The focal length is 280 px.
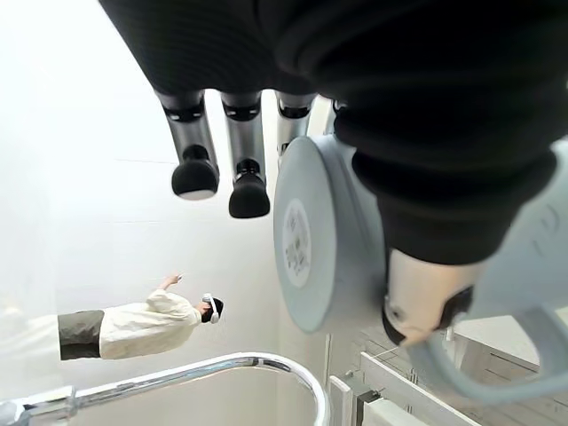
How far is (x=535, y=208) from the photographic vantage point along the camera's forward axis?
8.2 cm

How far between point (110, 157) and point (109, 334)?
4.212ft

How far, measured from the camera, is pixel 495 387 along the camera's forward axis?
104 millimetres

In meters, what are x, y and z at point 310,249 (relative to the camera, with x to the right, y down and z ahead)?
(0.007, 0.007, 0.097)

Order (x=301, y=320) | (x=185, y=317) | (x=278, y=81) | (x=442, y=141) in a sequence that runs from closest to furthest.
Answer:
1. (x=442, y=141)
2. (x=278, y=81)
3. (x=301, y=320)
4. (x=185, y=317)

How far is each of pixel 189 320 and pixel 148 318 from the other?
0.223 m

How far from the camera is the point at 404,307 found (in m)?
0.077

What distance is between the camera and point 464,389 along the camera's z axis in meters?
0.095

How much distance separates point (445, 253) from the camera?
2.47 inches

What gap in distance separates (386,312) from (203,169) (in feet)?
0.302

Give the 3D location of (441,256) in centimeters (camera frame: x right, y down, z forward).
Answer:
(3.5, 0.6, 6.4)

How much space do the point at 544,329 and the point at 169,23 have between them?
14.6 centimetres

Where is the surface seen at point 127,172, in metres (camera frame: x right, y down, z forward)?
(-1.226, -0.440, 2.084)

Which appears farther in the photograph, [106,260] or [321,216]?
[106,260]

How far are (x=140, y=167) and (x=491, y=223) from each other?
242.2 cm

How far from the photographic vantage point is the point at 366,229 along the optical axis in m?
0.080

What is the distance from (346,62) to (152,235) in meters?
2.370

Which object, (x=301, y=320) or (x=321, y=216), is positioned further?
(x=301, y=320)

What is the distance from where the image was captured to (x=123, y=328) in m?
1.509

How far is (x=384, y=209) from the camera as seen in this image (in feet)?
0.219

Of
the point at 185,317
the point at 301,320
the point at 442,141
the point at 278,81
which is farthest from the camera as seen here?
the point at 185,317

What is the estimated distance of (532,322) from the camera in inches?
3.70

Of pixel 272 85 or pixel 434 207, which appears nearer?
pixel 434 207
